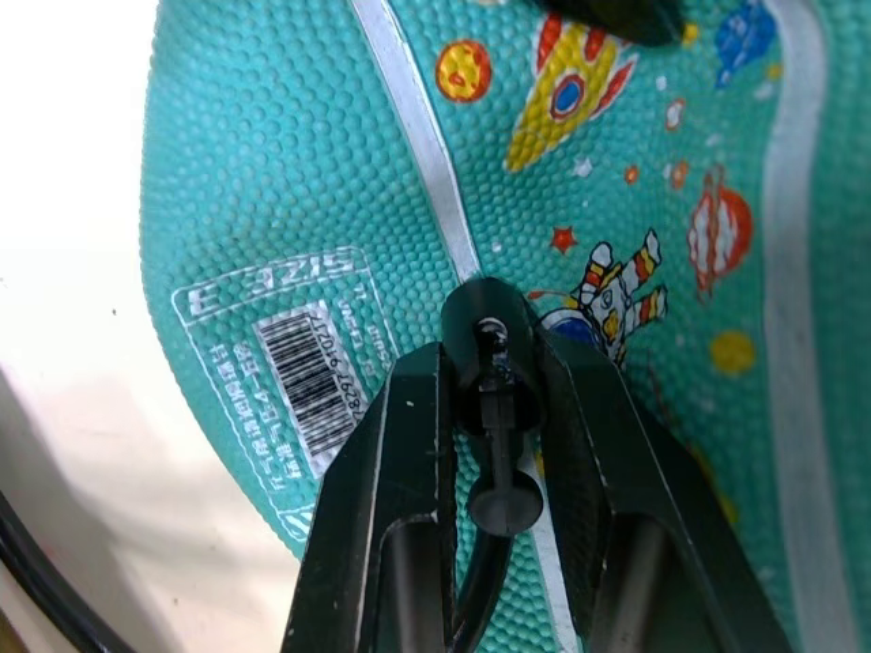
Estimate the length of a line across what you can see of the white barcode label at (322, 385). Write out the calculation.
Real span ≈ 1.3 cm
Endpoints: (285, 400), (354, 373)
Span in pixels = sqrt((354 - 285)^2 + (400 - 373)^2) = 74 px
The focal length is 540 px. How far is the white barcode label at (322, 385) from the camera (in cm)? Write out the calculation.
Distance from the camera = focal length * real span / span in pixels = 540 * 1.3 / 74 = 9.5 cm
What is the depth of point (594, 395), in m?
0.075
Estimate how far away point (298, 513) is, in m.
0.100
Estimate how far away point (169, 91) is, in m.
0.082
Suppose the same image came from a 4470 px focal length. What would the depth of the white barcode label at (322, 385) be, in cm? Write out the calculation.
Distance from the camera = focal length * real span / span in pixels = 4470 * 1.3 / 74 = 78.5 cm
